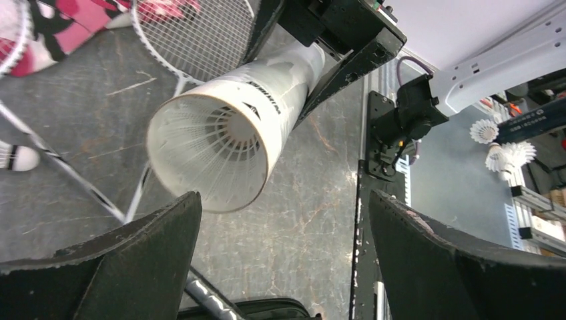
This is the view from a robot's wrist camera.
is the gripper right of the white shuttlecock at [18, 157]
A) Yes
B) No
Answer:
A
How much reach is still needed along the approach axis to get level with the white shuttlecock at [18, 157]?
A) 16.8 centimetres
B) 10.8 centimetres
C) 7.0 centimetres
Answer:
B
